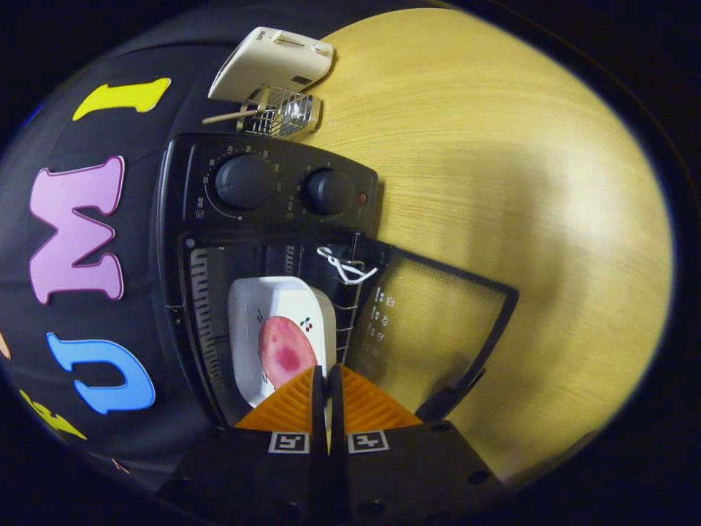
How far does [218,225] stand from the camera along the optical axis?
0.117m

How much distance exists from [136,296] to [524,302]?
659 mm

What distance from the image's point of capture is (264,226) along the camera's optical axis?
0.449 feet

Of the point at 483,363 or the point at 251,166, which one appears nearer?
the point at 251,166

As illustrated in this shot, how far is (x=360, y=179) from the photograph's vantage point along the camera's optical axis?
183mm

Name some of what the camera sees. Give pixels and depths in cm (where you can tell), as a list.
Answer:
- white rectangular dish [285, 298]
- black toaster oven [265, 190]: 12.4 cm

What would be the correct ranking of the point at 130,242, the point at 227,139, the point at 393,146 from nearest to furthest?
the point at 227,139 < the point at 393,146 < the point at 130,242

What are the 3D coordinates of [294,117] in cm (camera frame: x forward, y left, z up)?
(28.3, 7.8, 25.5)

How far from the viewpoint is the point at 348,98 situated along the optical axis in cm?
23.7

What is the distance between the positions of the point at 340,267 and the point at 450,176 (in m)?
0.129

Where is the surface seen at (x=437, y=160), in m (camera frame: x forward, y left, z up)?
(0.180, -0.080, 0.104)

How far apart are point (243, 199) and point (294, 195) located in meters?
0.039

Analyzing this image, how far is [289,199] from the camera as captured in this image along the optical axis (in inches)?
5.67

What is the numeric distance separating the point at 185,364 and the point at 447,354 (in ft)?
0.680

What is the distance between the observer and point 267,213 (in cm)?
13.6

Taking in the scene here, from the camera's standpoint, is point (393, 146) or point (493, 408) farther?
point (393, 146)

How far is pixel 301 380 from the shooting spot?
12.0cm

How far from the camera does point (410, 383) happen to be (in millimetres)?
192
